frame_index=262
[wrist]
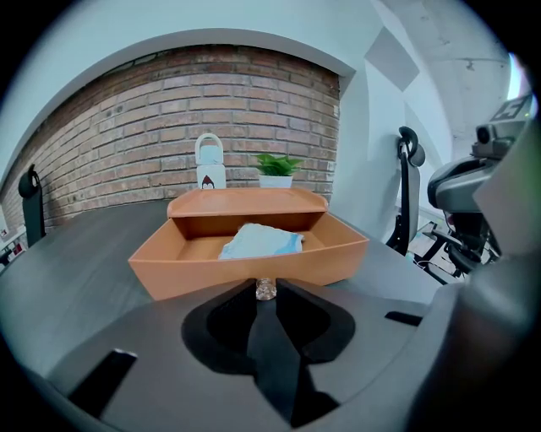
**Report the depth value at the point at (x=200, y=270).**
11.0 cm.

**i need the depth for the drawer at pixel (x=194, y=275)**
11.0 cm.

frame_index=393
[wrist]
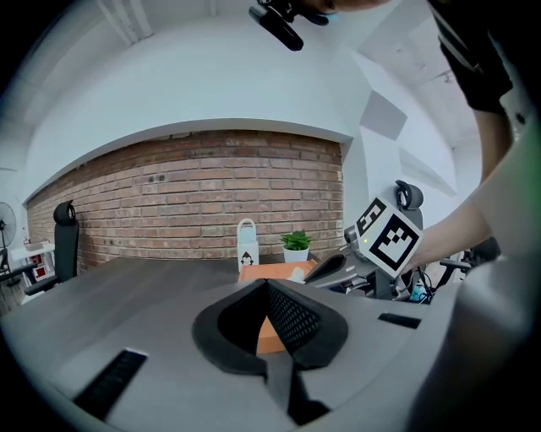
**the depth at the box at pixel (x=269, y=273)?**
36.8 cm.

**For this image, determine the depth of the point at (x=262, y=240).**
68.5 cm.

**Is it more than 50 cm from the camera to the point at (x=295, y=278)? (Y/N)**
N.

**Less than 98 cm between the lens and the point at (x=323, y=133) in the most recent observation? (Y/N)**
Y.

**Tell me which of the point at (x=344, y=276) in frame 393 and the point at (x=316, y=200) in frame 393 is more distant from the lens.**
The point at (x=316, y=200) in frame 393.

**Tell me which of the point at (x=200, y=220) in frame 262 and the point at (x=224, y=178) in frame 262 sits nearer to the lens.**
The point at (x=200, y=220) in frame 262.

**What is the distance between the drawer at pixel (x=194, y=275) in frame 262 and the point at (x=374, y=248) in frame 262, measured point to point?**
31.0 cm.

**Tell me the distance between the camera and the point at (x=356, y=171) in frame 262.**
53.4 cm.

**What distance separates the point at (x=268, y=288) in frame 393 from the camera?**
10.0 cm.

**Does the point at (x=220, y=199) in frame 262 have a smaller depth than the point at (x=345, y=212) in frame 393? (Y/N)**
Y.

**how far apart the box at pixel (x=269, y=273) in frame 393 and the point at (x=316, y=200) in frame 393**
53.0 cm.

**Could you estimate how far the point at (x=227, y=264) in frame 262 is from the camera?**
11.3 cm.

